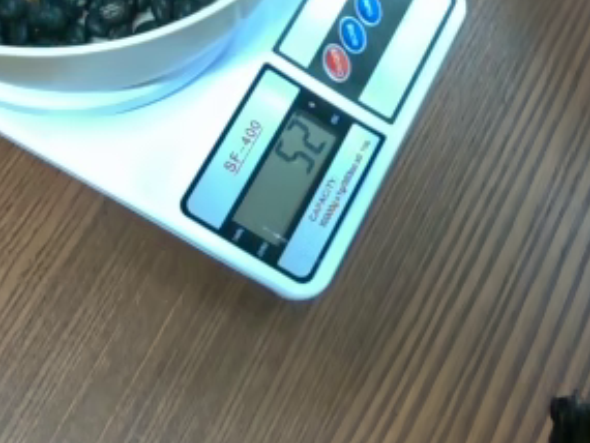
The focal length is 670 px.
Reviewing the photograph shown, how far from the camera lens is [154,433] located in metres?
0.247

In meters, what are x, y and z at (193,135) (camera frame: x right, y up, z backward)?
(-0.038, 0.032, -0.248)

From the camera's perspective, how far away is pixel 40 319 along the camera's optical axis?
0.815 feet

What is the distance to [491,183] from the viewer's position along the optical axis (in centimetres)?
28.9

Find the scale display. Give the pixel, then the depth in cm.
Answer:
(290, 166), 25.5 cm

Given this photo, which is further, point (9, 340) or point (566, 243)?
point (566, 243)

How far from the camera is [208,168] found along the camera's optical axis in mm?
247

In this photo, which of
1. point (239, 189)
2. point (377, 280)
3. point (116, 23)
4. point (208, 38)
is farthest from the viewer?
point (377, 280)

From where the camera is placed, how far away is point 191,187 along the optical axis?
245mm

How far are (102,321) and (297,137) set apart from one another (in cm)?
10.2

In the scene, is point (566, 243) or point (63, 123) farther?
point (566, 243)

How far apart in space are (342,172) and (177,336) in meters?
0.089

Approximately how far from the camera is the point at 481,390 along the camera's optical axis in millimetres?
270

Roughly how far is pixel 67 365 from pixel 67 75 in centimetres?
11.5

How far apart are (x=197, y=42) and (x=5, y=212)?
0.379 feet

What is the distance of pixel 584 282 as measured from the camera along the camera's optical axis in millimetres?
286

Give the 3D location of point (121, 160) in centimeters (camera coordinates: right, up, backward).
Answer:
(-6.4, 2.3, -24.2)

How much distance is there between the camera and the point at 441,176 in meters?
0.286
